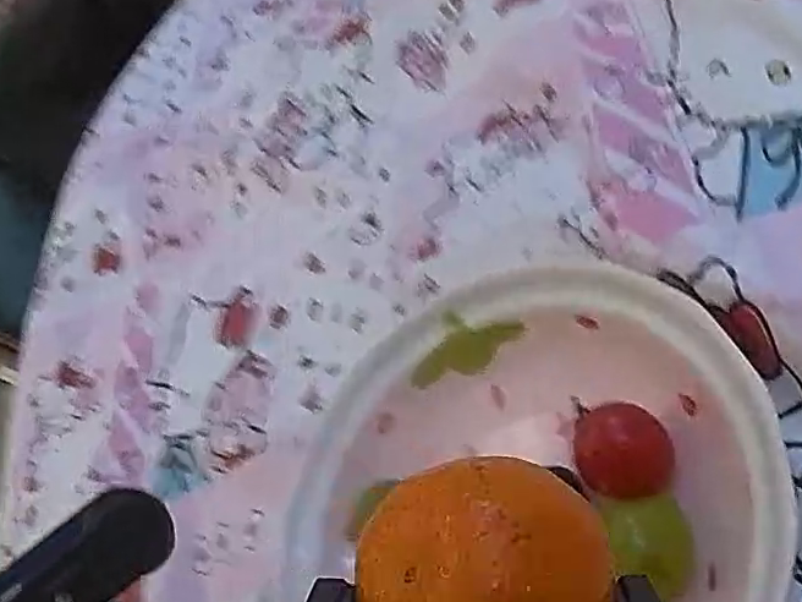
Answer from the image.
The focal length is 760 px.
(1) If the red fruit at (624, 450) is dragged toward the orange at (482, 562), which side of the red fruit at (624, 450) leads, left or right?
Solution: Left.
(2) From the camera's view, the space between the orange at (482, 562) and the red fruit at (624, 450) lies on which side of the orange at (482, 562), right or left?
Solution: Right.
(3) A graduated filter darkens the photo progressively toward its top edge. Which of the orange at (482, 562) or the red fruit at (624, 450) gets darkened more?
Solution: The red fruit.
(4) If a ripple spread out evenly in all directions from the camera, which object would it pass first, the red fruit at (624, 450) or the orange at (482, 562)?
Solution: The orange.
